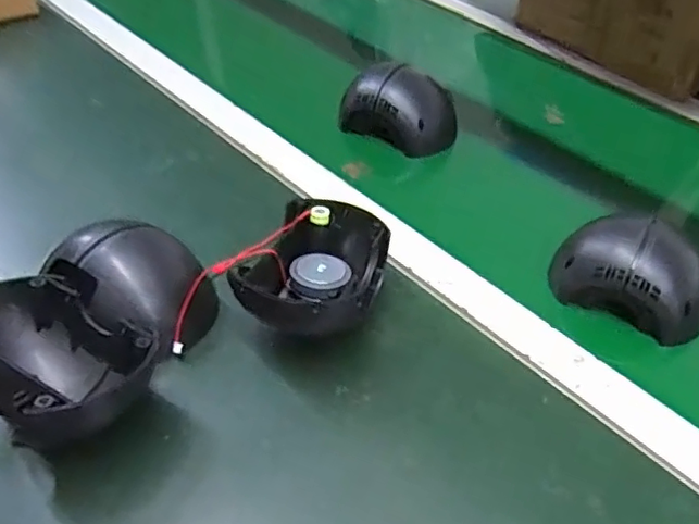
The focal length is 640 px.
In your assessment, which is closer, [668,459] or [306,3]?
[668,459]

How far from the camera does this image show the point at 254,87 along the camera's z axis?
5.522 feet

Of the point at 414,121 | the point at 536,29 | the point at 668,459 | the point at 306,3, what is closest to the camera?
the point at 668,459

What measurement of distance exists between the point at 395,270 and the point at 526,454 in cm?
19.7

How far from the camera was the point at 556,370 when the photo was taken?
17.84 inches

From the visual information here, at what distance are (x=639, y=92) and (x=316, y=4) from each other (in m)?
1.112

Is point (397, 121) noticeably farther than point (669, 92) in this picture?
No

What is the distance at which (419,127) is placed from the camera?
2.177 ft

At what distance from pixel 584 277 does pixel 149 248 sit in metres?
0.334

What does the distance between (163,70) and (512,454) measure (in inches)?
26.52

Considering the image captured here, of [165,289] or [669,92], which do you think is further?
[669,92]

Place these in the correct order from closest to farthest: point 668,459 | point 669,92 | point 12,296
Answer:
point 668,459
point 12,296
point 669,92

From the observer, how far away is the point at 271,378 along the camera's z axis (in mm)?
461

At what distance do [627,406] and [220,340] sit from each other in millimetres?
303

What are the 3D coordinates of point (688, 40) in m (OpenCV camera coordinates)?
(0.401, -0.261, 0.726)

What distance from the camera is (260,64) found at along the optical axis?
1.687m

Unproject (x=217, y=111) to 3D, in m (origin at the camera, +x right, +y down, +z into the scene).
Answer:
(-0.145, -0.170, 0.770)

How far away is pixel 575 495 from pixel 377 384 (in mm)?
153

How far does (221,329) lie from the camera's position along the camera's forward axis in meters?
0.503

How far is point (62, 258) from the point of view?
47.8cm

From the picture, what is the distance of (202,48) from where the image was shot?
5.421ft

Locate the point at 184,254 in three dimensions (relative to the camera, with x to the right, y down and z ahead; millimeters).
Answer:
(-125, -4, 520)

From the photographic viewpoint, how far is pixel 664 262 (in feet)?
1.529
